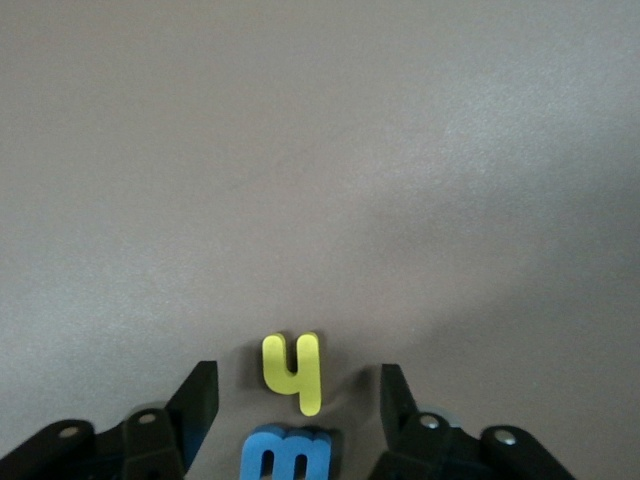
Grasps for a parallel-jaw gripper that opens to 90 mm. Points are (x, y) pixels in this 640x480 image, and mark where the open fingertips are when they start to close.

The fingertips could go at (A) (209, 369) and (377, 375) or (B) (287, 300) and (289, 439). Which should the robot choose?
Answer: A

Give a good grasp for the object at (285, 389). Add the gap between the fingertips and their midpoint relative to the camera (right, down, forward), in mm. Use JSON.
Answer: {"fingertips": [[238, 371], [347, 368]], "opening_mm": 46, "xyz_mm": [-13, 53, 163]}

